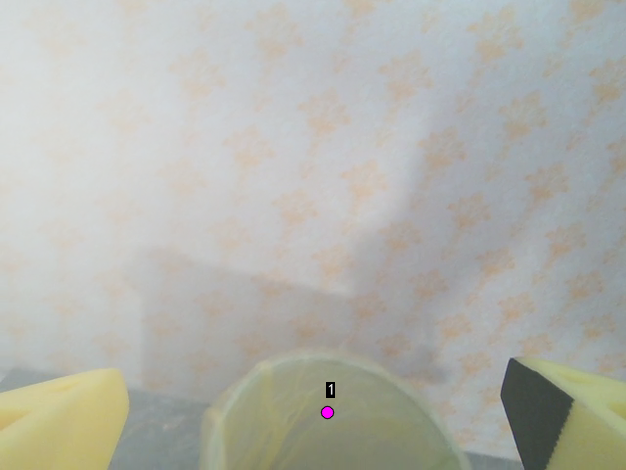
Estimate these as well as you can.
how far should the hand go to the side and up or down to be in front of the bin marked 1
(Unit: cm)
2.0 cm to the right and 34.2 cm down
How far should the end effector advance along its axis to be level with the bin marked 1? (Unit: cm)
27.1 cm
